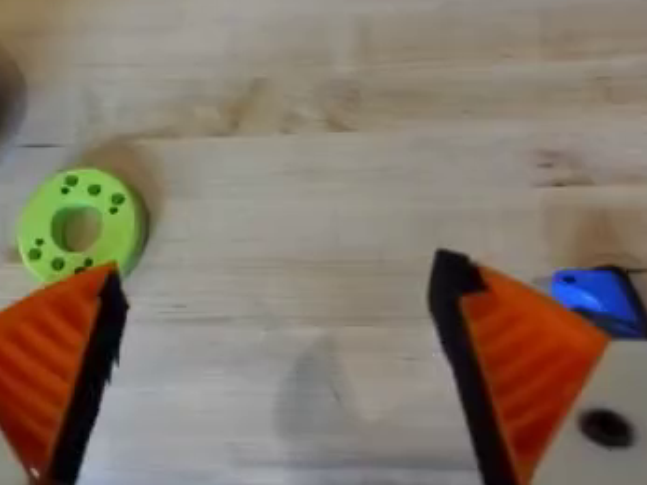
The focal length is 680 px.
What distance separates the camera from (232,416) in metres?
0.44

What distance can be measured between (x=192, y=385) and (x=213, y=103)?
0.20 m

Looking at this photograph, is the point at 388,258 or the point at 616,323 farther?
the point at 388,258

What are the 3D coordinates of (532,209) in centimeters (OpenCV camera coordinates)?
(13.7, -2.1, 46.6)

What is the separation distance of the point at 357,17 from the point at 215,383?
28.4 centimetres

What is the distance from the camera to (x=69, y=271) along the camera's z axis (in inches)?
17.80

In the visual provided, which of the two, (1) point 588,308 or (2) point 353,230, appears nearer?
(1) point 588,308

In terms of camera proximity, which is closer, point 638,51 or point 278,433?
point 278,433

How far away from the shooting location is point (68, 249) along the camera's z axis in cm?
46.7

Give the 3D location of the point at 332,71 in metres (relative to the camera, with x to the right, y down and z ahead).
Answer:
(0.006, -0.124, 0.501)

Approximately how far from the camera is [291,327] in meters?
0.45

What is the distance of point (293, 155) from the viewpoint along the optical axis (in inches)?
19.12

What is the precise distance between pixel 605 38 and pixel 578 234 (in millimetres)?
144

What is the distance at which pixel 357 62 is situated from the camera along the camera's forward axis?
50.1cm

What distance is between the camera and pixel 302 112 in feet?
1.62

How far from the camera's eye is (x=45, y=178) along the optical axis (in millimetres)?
493

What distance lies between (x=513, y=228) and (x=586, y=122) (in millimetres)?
90

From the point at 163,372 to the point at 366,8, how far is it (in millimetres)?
302

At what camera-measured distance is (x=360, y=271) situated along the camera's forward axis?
0.46 metres

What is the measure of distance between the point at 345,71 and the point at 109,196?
0.19 meters

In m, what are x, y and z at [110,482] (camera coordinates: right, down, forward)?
(-0.139, 0.157, 0.433)
